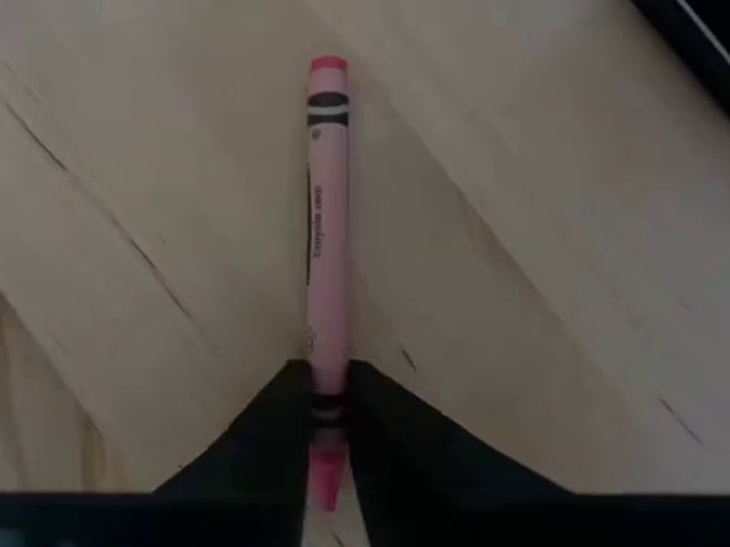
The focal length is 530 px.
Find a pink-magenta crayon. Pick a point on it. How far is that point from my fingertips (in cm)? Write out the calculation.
Where the fingertips would meet: pixel (338, 389), depth: about 11.0 cm
Pink-magenta crayon: pixel (326, 81), depth: about 9.4 cm
Ahead = object depth - fingertip depth = 9.4 - 11.0 = -1.6 cm
Right of the fingertips: about -0.3 cm
Down from the fingertips: about -5.8 cm
Straight-line distance = sqrt(ahead^2 + right^2 + down^2) = sqrt((-1.6)^2 + (-0.3)^2 + (-5.8)^2) = 6.0 cm
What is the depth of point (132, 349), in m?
0.10
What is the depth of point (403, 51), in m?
0.10
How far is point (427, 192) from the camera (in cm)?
9.7
